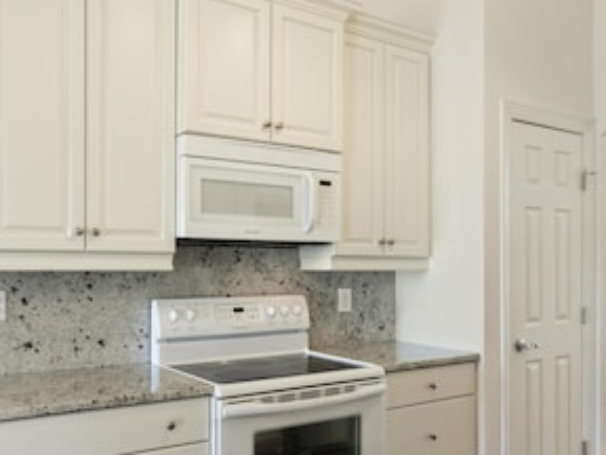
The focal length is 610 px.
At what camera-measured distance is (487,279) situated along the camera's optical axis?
9.90 ft

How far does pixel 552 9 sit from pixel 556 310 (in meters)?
1.66

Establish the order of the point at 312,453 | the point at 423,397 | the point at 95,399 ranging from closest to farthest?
1. the point at 95,399
2. the point at 312,453
3. the point at 423,397

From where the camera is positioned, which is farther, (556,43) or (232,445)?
(556,43)

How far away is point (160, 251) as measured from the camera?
8.06 feet

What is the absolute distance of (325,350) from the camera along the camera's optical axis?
313 cm

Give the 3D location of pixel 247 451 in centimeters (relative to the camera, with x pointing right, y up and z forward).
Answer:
(-20, -82, 218)

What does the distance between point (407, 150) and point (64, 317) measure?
1.86 meters

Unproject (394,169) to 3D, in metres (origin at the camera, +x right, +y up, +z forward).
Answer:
(0.48, 0.29, 3.20)

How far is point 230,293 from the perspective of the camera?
9.68 feet

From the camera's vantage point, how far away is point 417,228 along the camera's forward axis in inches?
128

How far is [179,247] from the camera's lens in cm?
285

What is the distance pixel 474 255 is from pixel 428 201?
0.42 m

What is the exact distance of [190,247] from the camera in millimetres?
2878

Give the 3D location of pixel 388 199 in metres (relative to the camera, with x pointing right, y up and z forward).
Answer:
(0.45, 0.14, 3.17)

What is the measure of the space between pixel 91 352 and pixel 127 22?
1332mm

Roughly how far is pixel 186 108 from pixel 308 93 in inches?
24.0

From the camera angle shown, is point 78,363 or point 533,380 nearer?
point 78,363

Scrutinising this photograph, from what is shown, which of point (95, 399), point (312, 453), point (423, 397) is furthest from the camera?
point (423, 397)

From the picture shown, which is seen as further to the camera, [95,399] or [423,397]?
[423,397]

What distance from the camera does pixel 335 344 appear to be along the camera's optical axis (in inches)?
130

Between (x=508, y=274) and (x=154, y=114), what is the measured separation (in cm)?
187

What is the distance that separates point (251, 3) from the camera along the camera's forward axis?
269cm
